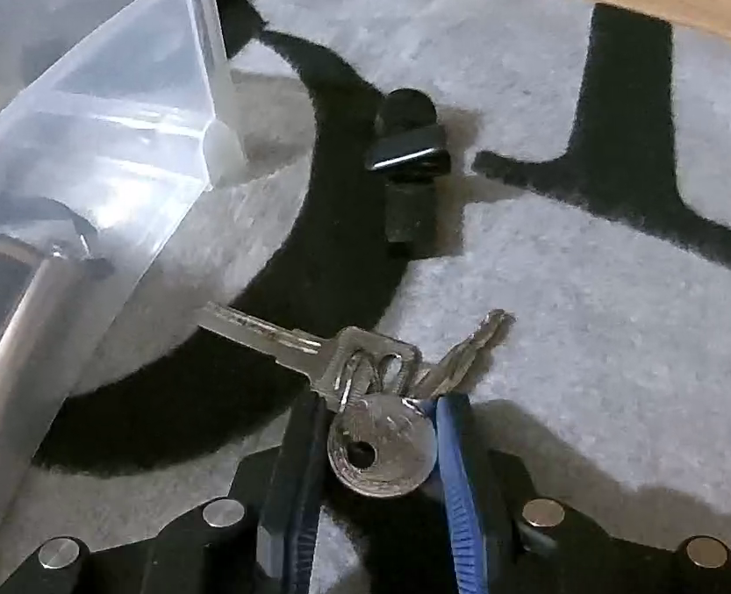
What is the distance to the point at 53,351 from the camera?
13.7 centimetres

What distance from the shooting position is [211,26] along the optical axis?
138mm

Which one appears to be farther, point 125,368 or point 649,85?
point 649,85

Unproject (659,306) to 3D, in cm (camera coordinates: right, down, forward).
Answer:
(8.5, 0.3, 14.1)

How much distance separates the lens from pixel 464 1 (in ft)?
0.774

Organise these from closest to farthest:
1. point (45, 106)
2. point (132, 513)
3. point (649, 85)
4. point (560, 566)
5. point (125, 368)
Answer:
point (560, 566)
point (45, 106)
point (132, 513)
point (125, 368)
point (649, 85)

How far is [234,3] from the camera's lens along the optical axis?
24.7 centimetres

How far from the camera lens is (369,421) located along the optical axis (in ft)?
0.411

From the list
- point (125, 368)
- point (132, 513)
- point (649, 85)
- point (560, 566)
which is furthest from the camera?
point (649, 85)

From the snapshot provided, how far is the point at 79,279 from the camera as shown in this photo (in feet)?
0.481

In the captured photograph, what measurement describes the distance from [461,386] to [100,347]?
101 millimetres

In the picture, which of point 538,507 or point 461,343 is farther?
point 461,343

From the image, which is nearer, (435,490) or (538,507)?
(538,507)

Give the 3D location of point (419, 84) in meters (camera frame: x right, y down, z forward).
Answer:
(0.021, -0.083, 0.200)

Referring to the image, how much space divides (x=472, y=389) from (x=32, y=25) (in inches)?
7.67

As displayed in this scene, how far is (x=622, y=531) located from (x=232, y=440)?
0.314 ft

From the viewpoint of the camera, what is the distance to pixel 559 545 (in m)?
0.070

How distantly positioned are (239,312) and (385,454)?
0.057m

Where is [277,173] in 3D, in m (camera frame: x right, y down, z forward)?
(-0.030, -0.041, 0.177)

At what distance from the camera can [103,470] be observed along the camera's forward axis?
122 millimetres

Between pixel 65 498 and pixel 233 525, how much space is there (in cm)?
7.2

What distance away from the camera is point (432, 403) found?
0.128 metres

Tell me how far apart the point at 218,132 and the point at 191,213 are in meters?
0.028
